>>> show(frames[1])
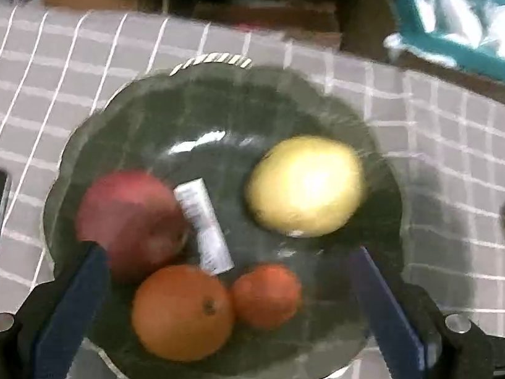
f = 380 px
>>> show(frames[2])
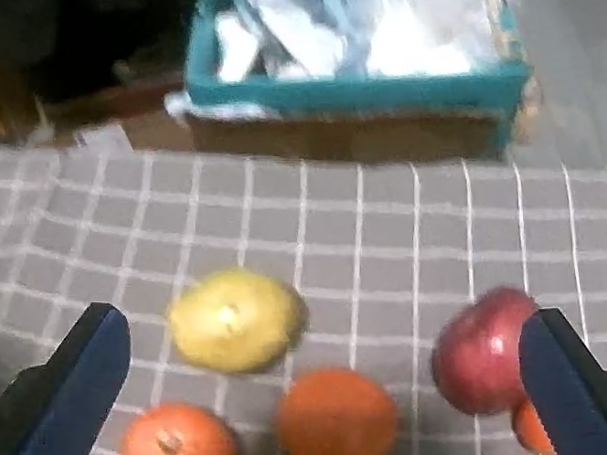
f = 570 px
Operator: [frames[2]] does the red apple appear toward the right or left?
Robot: Right.
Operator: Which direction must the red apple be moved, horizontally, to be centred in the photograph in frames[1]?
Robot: Right.
